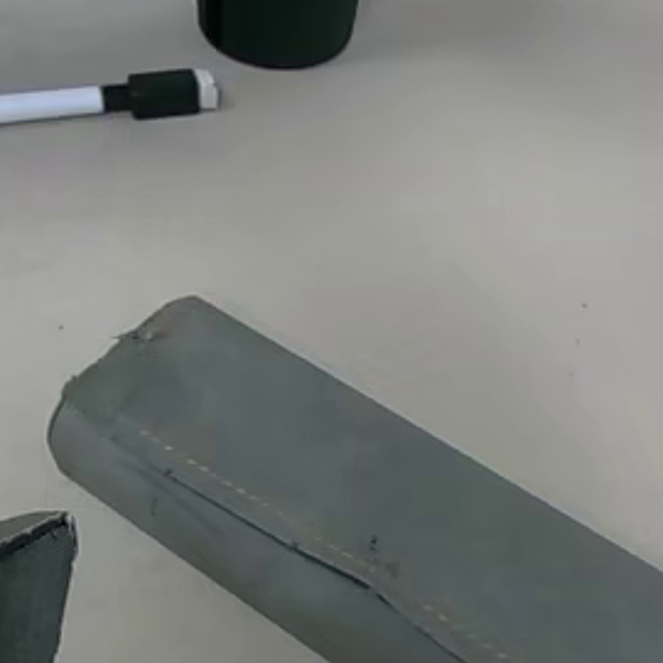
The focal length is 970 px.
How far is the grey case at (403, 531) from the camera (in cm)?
22.3
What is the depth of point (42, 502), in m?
0.236
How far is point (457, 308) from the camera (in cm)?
27.8
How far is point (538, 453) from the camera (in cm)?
25.1
